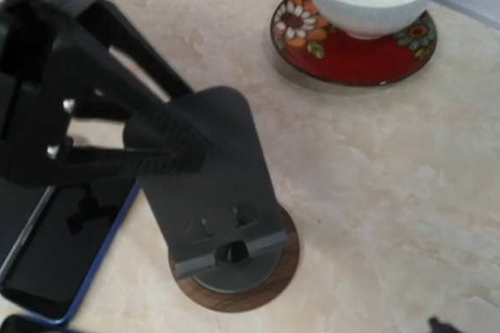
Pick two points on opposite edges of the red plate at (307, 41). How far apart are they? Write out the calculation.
Real span ≈ 15.4 cm
Opposite edges: (270, 24), (430, 57)
Span in the image = √((430 − 270)² + (57 − 24)²) = 163 px
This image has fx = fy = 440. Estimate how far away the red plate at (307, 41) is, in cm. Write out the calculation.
Distance from the camera = focal length × real span ÷ span in the image = 440 × 15.4 ÷ 163 = 41.6 cm
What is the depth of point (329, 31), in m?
0.42
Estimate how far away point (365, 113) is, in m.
0.36
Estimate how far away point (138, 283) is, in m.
0.30
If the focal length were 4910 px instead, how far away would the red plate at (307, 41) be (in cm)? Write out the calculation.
Distance from the camera = focal length × real span ÷ span in the image = 4910 × 15.4 ÷ 163 = 463.9 cm
